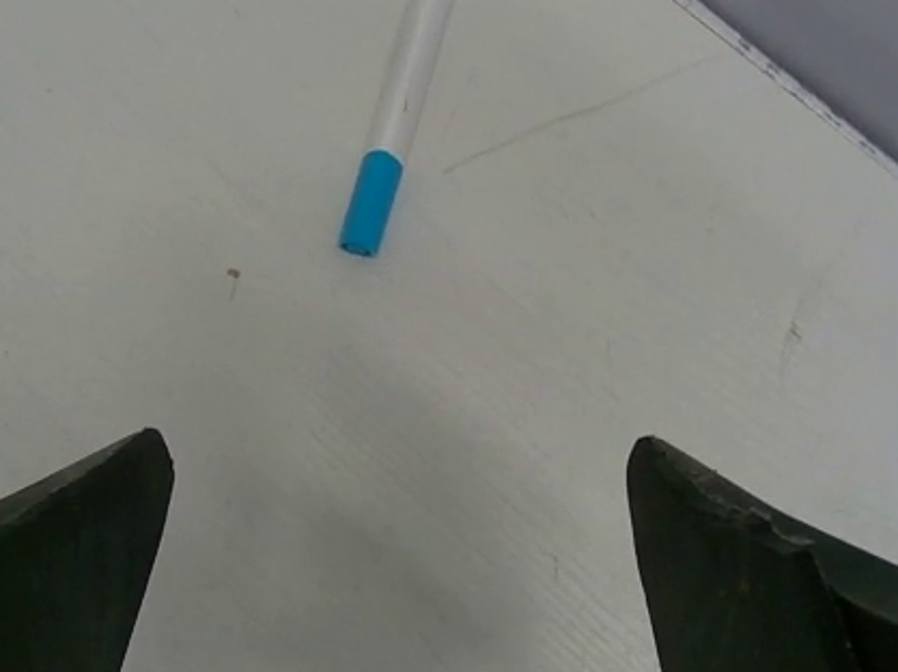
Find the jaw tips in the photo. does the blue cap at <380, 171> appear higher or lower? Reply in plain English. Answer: The blue cap at <380, 171> is higher in the photo.
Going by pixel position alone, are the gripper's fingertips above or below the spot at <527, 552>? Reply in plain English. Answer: In the image, the gripper's fingertips are above the spot at <527, 552>.
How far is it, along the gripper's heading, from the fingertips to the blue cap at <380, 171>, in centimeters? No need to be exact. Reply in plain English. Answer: Moving straight along its axis, the tool tip reaches the level of the blue cap at <380, 171> after 12 cm.
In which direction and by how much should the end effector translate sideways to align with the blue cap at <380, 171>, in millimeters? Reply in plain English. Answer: Laterally, the blue cap at <380, 171> lies away from the gripper tips by 10 mm left.
